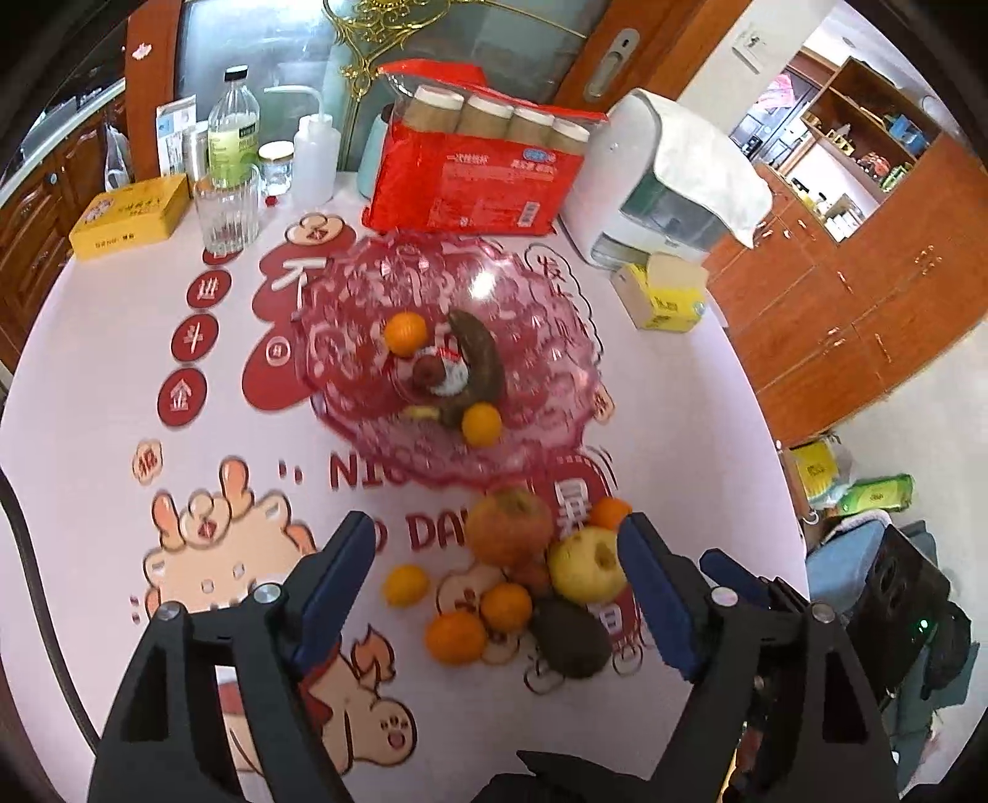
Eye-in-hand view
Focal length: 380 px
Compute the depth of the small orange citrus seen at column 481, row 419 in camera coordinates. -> From where the picture was taken, the small orange citrus seen at column 481, row 419 is about 30.5 centimetres away.
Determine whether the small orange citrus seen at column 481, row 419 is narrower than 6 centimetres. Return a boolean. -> True
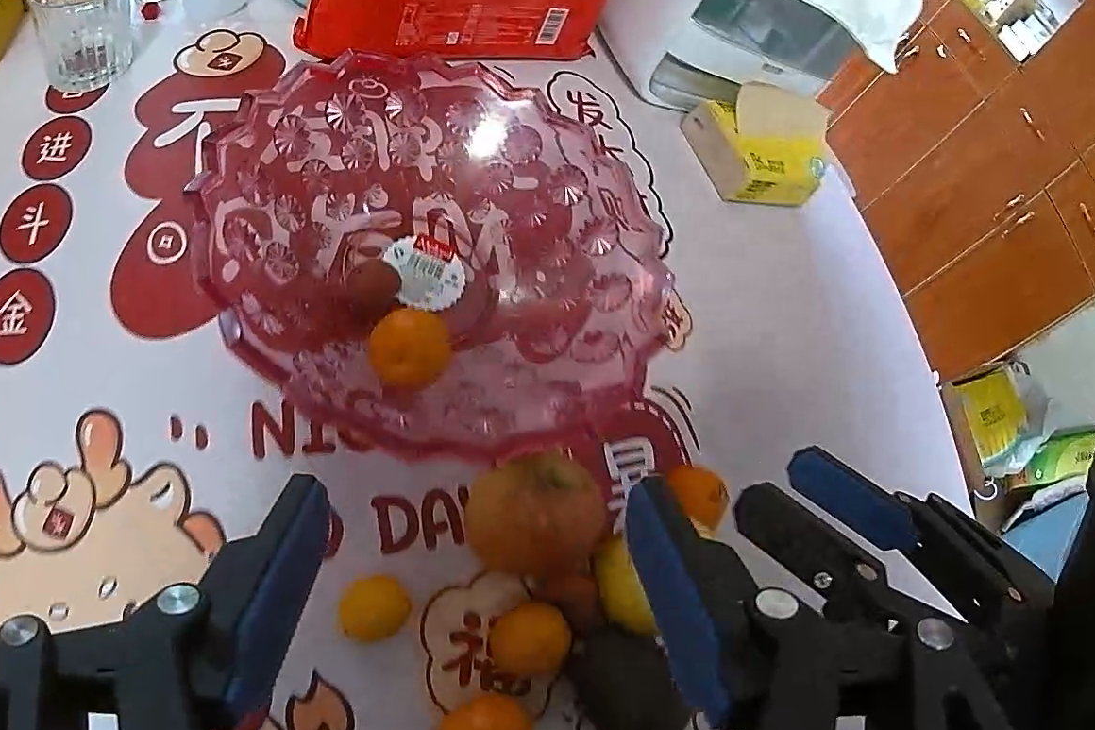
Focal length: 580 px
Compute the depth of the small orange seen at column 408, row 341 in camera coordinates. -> From where the picture was taken, the small orange seen at column 408, row 341 is about 27.9 centimetres away.
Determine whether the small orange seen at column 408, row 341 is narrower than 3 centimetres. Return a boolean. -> False
